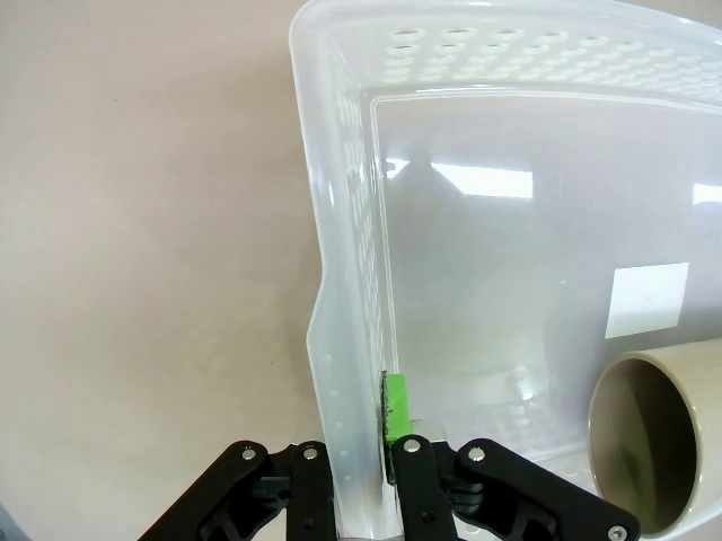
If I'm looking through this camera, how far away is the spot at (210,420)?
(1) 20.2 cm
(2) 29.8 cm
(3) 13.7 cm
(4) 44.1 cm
1
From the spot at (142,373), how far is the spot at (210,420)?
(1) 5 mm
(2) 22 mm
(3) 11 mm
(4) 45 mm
4
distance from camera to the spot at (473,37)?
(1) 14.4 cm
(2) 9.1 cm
2
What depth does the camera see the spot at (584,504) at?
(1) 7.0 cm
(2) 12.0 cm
1
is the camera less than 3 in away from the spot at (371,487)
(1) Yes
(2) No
2
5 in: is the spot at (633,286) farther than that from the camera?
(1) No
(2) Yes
2
